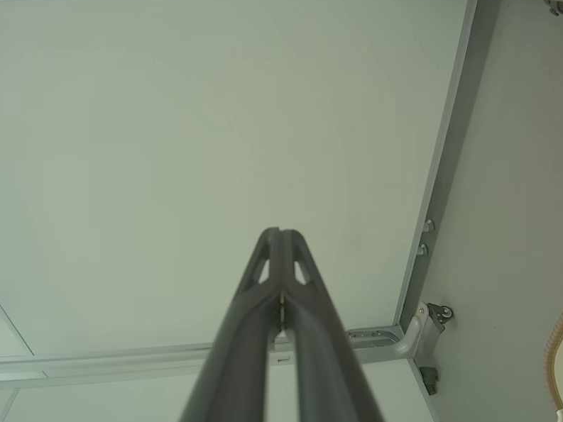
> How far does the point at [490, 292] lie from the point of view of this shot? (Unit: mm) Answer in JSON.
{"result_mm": 771}
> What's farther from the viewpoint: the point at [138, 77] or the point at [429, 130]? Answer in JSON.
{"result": "point at [429, 130]"}
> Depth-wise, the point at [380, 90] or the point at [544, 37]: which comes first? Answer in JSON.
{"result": "point at [544, 37]"}
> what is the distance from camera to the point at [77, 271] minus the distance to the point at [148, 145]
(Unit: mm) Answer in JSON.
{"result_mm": 159}
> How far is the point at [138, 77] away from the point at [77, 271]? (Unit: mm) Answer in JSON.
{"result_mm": 550}
